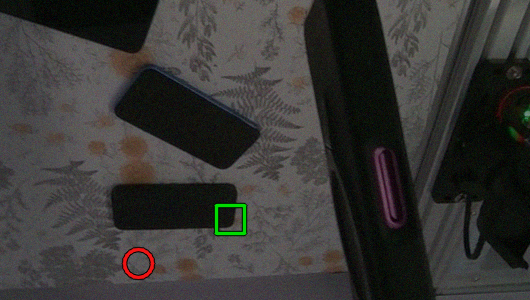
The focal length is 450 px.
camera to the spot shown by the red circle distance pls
60 centimeters
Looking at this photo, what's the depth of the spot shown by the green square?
56 centimeters
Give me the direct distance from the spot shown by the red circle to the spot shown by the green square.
15 centimeters
